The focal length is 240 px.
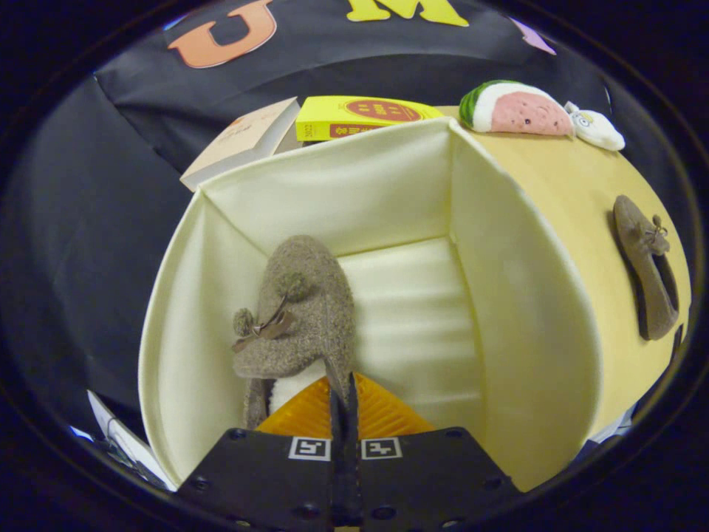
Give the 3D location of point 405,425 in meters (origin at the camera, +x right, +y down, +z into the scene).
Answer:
(0.021, 0.074, 0.074)

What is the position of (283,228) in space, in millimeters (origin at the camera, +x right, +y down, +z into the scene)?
(-59, -36, 191)

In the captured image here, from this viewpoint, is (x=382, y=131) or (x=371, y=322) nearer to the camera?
(x=382, y=131)

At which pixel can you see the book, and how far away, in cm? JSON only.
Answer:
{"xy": [240, 140], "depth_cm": 29.4}

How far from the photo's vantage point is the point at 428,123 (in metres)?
0.112

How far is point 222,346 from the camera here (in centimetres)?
14.0

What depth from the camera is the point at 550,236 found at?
2.60 inches

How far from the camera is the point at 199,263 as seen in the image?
5.36 inches

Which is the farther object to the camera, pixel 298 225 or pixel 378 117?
pixel 378 117

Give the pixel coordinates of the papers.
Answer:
(115, 436)

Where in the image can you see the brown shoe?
(300, 310)

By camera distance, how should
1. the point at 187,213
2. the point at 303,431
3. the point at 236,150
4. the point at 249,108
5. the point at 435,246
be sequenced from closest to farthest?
the point at 303,431, the point at 187,213, the point at 435,246, the point at 236,150, the point at 249,108

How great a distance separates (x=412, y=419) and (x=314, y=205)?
0.546 feet

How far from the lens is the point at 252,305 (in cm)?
18.8

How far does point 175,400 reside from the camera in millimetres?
79

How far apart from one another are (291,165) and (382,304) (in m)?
0.149

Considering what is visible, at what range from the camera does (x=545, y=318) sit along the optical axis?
76mm

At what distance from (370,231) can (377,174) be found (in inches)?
2.70

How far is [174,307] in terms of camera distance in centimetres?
10.7

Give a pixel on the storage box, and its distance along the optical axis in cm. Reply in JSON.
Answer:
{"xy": [521, 310], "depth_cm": 9.8}

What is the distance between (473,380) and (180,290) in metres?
0.222
